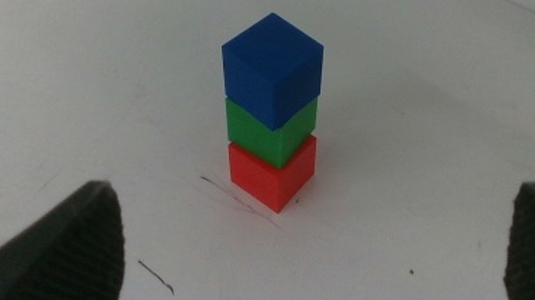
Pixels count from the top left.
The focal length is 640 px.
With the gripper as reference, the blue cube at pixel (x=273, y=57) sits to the left.
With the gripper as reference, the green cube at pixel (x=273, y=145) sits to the left.
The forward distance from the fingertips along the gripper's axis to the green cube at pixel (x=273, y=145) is 307 mm.
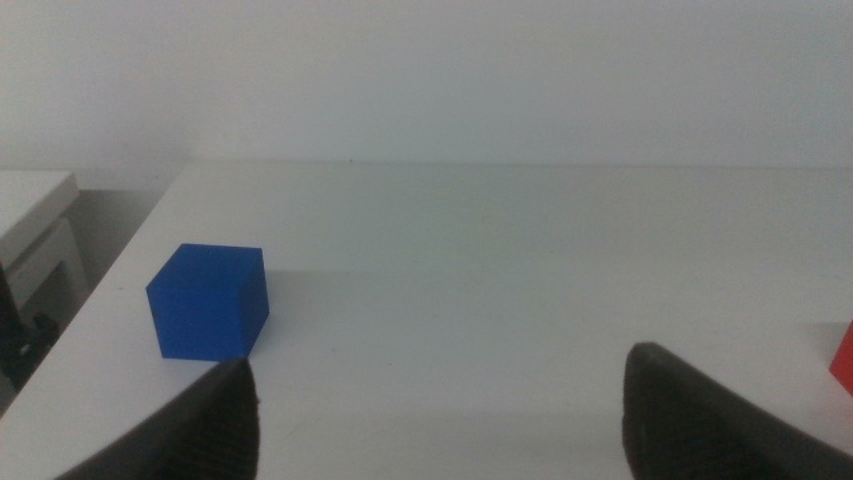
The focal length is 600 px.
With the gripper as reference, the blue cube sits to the left.
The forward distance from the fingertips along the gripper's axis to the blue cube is 208 mm.
